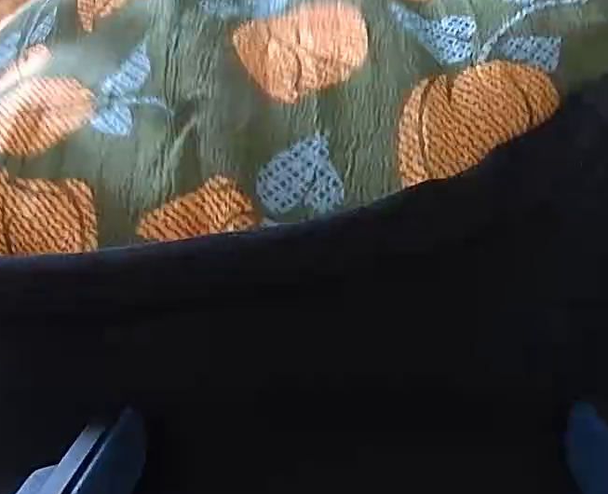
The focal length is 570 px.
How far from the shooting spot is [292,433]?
0.340 ft

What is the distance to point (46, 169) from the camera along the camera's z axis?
0.429ft

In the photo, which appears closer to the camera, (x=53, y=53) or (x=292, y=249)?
(x=292, y=249)

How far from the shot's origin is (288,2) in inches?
5.96

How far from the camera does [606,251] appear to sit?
0.099m

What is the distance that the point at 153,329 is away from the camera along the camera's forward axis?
0.107 m

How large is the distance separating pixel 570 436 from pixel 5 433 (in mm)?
114

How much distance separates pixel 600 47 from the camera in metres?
0.113

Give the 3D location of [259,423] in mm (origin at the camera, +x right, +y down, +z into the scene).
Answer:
(-9, 33, 104)

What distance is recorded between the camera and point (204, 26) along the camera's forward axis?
155 millimetres

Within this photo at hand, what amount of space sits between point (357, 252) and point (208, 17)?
0.317 ft

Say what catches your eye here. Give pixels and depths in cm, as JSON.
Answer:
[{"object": "pants", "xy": [344, 319], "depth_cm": 10.4}]

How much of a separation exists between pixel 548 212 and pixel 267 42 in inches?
3.23

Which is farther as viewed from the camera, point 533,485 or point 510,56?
point 510,56

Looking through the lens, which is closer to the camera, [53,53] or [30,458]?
[30,458]

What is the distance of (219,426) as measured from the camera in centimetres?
10.5

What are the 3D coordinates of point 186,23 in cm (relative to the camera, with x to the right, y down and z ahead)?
(-3.6, -6.6, 16.0)

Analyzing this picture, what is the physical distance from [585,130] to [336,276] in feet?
0.194
